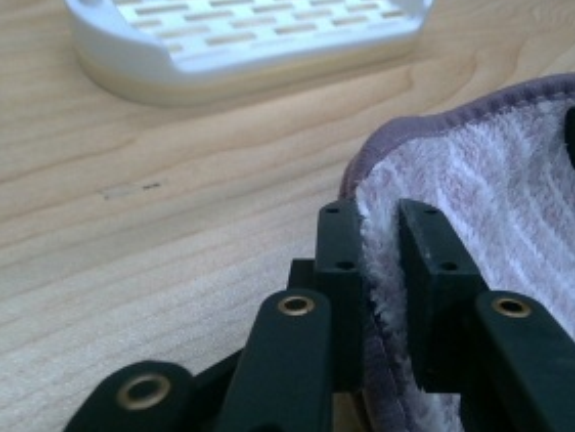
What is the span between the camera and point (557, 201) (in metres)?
0.133

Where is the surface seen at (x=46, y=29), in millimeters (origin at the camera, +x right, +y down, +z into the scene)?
(-95, -74, 185)

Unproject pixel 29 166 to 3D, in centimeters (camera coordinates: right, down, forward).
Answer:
(-7.8, -1.5, 14.3)

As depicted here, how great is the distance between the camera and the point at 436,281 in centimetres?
7.1

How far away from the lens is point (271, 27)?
0.634 ft

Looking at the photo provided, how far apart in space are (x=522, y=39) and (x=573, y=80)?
163 mm

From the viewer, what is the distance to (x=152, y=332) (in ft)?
0.385

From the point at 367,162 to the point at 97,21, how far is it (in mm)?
108

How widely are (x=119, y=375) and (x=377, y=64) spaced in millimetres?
189

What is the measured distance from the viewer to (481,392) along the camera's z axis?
0.065 m

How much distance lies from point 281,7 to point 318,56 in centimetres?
3.9

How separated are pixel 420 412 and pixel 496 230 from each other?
0.208 ft

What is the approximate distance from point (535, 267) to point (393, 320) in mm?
63

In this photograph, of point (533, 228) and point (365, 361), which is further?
point (533, 228)

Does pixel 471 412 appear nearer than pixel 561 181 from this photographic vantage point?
Yes

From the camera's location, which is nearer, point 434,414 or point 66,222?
point 434,414

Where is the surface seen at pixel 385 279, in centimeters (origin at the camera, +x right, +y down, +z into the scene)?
(2.1, 1.3, 9.1)

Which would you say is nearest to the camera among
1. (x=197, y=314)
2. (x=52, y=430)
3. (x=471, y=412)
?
(x=471, y=412)

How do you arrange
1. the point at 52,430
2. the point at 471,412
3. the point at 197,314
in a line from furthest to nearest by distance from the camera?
the point at 197,314, the point at 52,430, the point at 471,412

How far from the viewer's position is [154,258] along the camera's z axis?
13.0cm

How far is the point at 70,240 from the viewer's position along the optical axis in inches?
5.10

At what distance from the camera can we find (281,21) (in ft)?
0.650

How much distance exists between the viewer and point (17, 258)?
124 mm
